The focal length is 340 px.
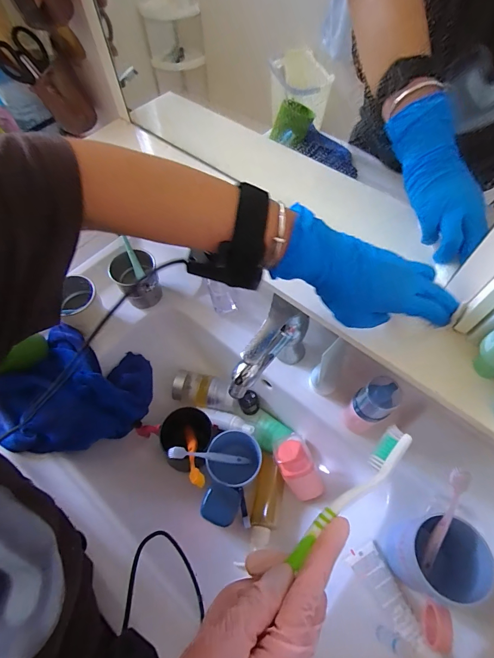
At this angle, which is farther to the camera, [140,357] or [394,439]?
[140,357]

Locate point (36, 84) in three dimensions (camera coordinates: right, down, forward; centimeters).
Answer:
(-30.1, -35.0, 49.0)

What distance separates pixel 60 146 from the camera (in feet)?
0.673

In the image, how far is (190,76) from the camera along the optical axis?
2.052m

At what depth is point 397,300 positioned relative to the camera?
0.292 metres

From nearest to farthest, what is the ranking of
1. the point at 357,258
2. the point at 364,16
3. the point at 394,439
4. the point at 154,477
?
the point at 394,439 < the point at 357,258 < the point at 364,16 < the point at 154,477

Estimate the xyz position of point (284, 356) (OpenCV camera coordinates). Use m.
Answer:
(0.060, 0.044, 0.554)

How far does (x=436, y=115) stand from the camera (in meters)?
0.334

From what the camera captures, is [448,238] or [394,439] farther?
[448,238]

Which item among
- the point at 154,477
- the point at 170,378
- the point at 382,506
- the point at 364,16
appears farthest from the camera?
the point at 170,378

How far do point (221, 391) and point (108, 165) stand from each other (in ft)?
1.497

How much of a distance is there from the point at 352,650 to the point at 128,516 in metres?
0.327

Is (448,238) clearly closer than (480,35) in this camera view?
Yes

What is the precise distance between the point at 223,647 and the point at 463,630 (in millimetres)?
364

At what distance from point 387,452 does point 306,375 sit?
32.2 centimetres

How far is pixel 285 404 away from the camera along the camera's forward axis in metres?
0.590

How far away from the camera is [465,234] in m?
0.329

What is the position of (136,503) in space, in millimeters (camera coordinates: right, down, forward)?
(-167, 265, 521)

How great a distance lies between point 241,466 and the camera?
581 millimetres

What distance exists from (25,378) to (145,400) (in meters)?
0.182

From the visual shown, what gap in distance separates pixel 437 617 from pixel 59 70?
31.75 inches

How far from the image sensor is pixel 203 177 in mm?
250

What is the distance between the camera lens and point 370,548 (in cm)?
43.9
